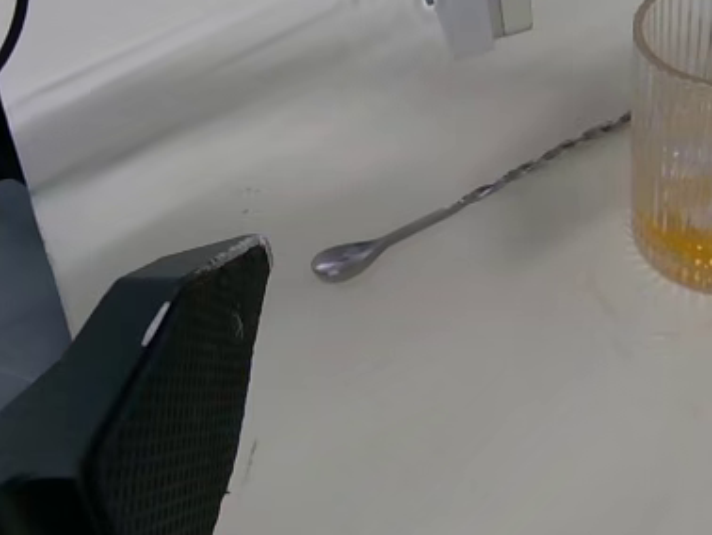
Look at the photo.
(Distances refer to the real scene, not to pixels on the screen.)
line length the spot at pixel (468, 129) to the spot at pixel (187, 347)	28.0 cm
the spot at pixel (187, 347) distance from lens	7.7 cm
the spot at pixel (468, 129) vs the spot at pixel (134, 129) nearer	the spot at pixel (468, 129)
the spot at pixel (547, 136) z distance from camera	32.4 cm
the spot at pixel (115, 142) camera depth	39.1 cm
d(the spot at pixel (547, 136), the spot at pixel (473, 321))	10.4 cm
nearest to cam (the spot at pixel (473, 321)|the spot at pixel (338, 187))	the spot at pixel (473, 321)
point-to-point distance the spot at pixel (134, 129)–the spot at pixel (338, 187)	12.9 cm
